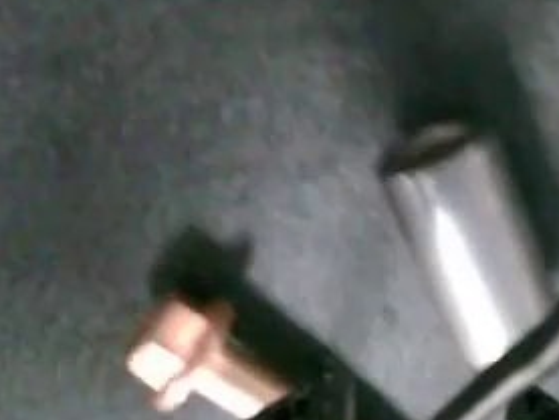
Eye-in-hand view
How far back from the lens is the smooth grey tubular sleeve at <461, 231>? Estimated at 134 millimeters.
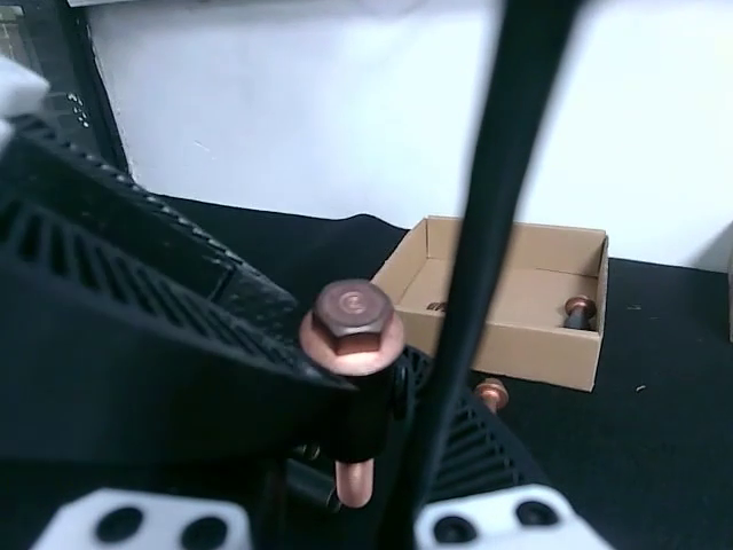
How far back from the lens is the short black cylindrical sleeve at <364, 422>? Estimated at 116 millimeters.
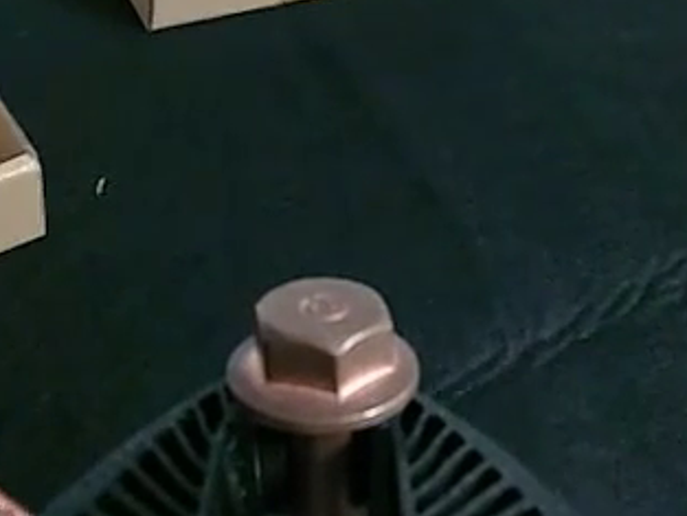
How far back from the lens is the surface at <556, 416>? Estimated at 354 millimeters.
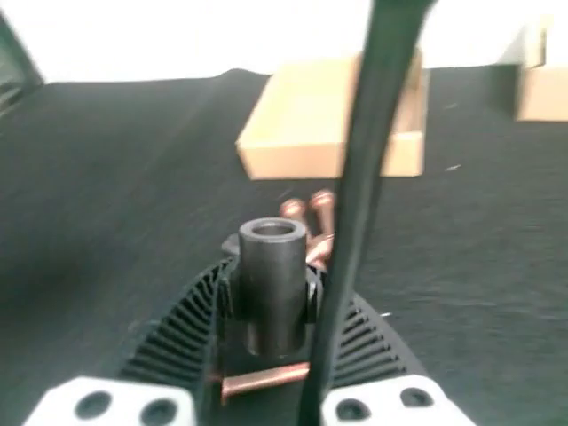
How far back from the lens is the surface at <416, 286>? Estimated at 263 millimeters.
